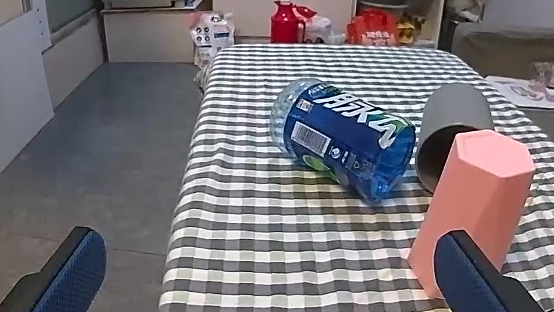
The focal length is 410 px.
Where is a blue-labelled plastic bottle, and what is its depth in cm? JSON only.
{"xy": [344, 138], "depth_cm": 30.2}
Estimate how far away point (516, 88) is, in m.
1.019
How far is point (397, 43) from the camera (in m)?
1.885
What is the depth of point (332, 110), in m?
0.315
